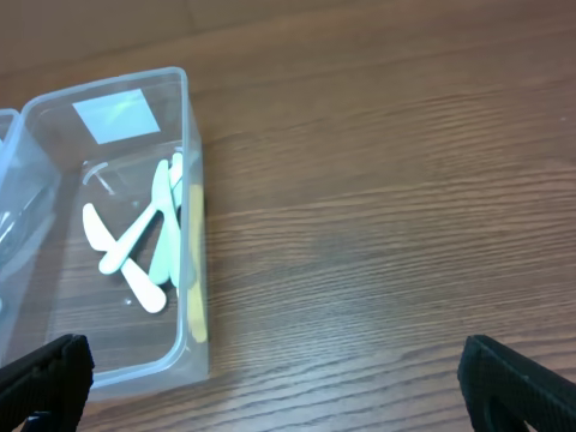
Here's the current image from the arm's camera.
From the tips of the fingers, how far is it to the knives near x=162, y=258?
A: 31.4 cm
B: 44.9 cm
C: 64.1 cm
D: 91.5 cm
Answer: A
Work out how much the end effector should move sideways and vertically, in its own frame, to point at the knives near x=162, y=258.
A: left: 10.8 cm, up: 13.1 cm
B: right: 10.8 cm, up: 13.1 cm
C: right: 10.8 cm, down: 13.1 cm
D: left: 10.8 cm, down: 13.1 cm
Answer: D
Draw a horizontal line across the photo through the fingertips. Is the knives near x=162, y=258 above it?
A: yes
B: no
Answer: A
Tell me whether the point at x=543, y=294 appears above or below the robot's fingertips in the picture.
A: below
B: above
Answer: B
